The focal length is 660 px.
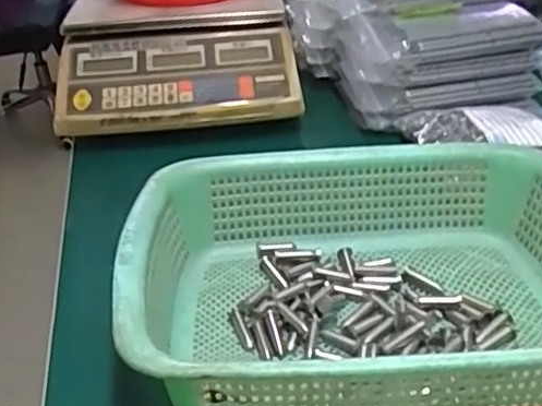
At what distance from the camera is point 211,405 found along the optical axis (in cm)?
33.8

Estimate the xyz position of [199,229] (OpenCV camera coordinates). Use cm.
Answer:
(-5.3, 2.0, 48.7)

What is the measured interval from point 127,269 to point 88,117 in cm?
32.0

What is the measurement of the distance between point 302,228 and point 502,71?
1.024 ft

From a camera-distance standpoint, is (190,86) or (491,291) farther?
(190,86)

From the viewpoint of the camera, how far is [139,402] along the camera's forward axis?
1.374 feet

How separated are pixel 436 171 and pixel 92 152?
0.354 metres

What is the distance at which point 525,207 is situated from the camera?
1.562 feet

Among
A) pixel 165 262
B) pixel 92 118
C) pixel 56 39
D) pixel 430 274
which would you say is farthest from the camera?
pixel 56 39

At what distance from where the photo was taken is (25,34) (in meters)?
2.048

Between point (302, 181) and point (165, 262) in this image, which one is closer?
point (165, 262)

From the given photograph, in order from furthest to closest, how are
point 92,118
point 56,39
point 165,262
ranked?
point 56,39
point 92,118
point 165,262

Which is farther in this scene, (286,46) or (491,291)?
(286,46)

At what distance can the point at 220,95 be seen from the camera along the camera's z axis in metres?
0.667

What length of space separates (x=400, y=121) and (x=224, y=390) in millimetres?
408

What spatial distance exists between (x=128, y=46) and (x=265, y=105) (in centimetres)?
16.3

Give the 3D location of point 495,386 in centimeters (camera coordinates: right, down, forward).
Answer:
(11.4, 9.3, 33.9)

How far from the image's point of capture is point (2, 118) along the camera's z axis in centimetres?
229.1

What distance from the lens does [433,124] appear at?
0.637 meters

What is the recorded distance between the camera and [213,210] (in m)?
0.488

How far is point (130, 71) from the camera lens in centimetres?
68.7

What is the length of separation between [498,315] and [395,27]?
350mm

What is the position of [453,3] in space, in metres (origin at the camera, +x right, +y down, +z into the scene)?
(0.192, -0.210, 0.687)
